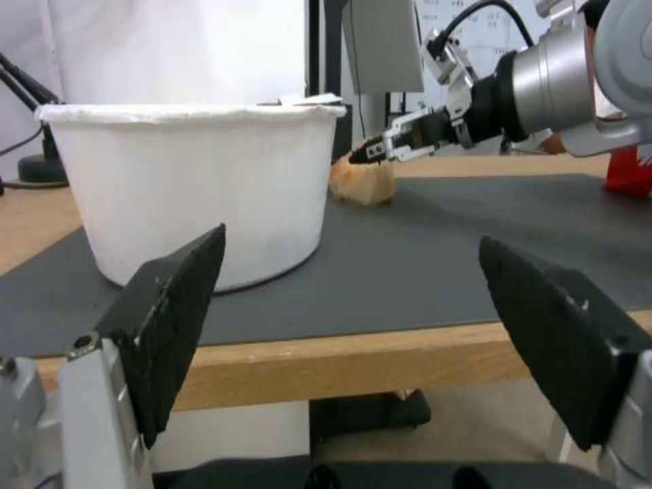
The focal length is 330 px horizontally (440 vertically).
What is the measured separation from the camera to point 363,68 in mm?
1942

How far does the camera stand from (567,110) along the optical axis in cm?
30.0

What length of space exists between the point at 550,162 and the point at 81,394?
93.0cm

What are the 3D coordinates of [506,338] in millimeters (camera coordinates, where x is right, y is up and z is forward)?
(123, -47, 222)

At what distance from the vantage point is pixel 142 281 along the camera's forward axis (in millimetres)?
95

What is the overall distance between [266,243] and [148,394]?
0.168 metres

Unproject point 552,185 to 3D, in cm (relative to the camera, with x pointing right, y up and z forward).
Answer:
(40.1, 8.1, 57.5)

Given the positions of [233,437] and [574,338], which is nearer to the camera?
[574,338]

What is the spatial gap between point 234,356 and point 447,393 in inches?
52.42

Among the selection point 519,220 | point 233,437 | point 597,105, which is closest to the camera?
point 597,105

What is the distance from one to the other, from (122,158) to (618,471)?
0.798 feet

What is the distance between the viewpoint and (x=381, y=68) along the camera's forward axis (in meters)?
1.864

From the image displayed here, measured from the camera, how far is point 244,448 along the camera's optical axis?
3.351 feet

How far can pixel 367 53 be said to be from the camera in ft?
6.124

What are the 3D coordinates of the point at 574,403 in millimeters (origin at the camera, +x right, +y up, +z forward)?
(66, -31, 86)

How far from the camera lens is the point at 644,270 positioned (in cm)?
29.6

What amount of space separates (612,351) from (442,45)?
1.147ft

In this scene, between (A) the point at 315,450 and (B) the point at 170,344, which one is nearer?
(B) the point at 170,344

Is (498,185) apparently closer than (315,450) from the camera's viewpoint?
Yes

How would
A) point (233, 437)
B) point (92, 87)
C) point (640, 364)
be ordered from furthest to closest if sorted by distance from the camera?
point (233, 437), point (92, 87), point (640, 364)

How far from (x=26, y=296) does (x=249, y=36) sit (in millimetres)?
641

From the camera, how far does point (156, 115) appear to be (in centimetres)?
18.7

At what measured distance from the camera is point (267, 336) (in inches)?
8.43
